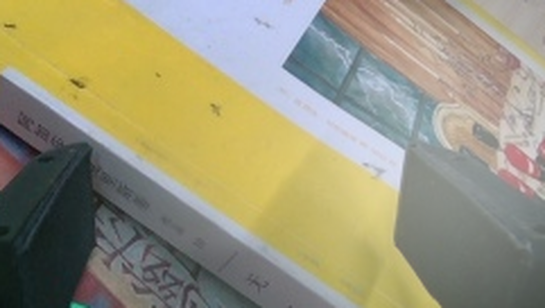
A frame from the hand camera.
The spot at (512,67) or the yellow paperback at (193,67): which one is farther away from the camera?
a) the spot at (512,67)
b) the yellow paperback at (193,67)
a
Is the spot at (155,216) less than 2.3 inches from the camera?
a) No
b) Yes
a
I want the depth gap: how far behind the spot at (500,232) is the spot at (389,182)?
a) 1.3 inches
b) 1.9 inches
b
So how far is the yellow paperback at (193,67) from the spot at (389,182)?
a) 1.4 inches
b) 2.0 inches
b
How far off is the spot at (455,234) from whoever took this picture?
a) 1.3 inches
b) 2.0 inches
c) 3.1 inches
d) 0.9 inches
c
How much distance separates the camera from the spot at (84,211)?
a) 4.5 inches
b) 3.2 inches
b
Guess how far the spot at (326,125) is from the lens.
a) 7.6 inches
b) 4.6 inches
b
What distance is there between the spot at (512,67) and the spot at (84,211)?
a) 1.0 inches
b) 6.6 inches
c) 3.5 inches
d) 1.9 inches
b
